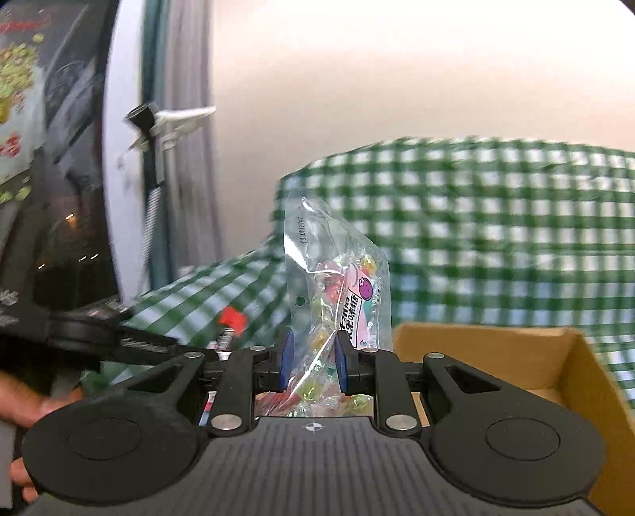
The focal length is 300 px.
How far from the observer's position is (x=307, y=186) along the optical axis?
28.37 inches

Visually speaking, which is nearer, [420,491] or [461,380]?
[420,491]

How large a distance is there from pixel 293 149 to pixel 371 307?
2.656 feet

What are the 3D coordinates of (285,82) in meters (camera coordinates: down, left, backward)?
(-0.584, 0.095, -0.813)

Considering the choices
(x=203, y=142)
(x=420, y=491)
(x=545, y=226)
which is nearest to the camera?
(x=420, y=491)

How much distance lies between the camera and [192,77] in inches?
33.25

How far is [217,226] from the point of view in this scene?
42.82 inches

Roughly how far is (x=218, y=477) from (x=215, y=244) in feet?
3.637

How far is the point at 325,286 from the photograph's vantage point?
153 mm

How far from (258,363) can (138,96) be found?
1073 mm

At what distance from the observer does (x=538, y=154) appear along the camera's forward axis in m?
0.470

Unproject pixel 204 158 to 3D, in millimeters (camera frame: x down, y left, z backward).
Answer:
(-392, 410, -988)

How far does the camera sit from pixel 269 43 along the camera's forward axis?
792 mm

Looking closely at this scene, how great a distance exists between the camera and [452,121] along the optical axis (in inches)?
25.51

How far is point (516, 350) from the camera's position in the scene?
0.324 m

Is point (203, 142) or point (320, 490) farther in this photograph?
point (203, 142)

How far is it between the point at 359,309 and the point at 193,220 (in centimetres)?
96.7
